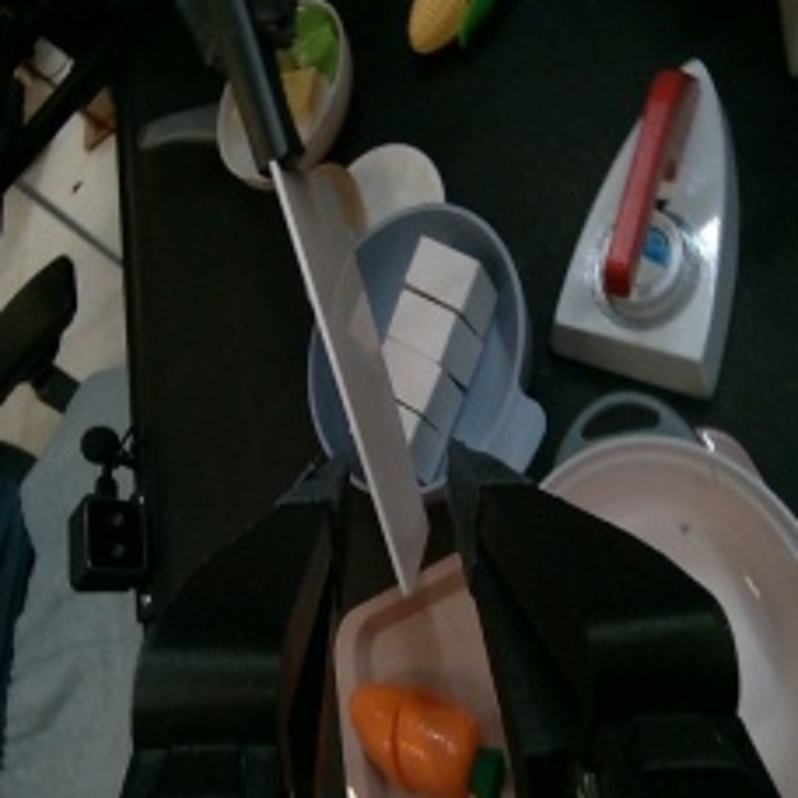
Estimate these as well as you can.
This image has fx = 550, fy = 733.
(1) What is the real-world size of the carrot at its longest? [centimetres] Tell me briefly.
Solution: 7.6 centimetres end to end.
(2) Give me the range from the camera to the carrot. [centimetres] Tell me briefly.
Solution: Approximately 25.1 centimetres.
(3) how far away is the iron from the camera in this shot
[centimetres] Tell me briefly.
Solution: Looks like 21.1 centimetres.
